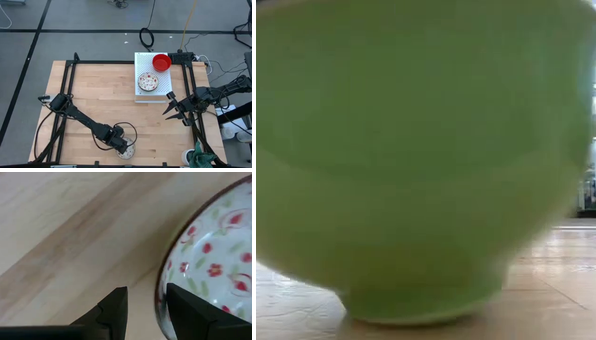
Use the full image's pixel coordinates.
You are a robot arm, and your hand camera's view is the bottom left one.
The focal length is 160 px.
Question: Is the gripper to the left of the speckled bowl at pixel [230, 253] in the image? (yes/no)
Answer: Yes.

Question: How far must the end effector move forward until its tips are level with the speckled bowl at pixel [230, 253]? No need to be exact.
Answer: Around 3 cm.

